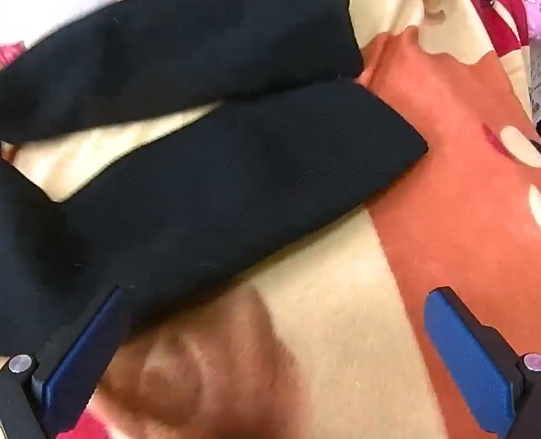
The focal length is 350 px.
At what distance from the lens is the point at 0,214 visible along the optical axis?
0.140m

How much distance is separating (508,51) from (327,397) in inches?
14.35

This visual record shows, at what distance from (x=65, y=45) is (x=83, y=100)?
0.164 feet

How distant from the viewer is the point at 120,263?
150 millimetres

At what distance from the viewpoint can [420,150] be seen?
163 millimetres

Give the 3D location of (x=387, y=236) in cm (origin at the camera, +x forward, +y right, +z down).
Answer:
(15.5, 5.3, 0.8)

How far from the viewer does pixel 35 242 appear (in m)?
0.143

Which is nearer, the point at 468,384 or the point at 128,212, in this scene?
the point at 468,384

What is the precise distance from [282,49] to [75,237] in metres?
0.163

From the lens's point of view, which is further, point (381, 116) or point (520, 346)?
point (381, 116)

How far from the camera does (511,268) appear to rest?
0.410 feet

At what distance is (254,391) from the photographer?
0.416 feet

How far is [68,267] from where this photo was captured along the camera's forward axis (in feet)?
0.486

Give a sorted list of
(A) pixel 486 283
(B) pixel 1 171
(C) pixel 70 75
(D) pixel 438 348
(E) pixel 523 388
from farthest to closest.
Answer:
(C) pixel 70 75 > (B) pixel 1 171 > (A) pixel 486 283 > (D) pixel 438 348 > (E) pixel 523 388

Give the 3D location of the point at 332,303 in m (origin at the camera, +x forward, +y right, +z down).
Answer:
(0.143, 0.026, 0.035)

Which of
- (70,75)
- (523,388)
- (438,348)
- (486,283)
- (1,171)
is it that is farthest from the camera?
(70,75)

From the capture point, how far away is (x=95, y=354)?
85mm

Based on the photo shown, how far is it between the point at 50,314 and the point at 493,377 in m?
0.162

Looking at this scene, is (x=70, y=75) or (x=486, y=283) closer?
(x=486, y=283)

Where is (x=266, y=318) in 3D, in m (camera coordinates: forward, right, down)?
(0.144, -0.002, 0.042)

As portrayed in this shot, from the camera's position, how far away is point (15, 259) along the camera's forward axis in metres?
0.134

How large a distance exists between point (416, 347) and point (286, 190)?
0.295 ft

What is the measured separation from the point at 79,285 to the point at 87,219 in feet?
0.150
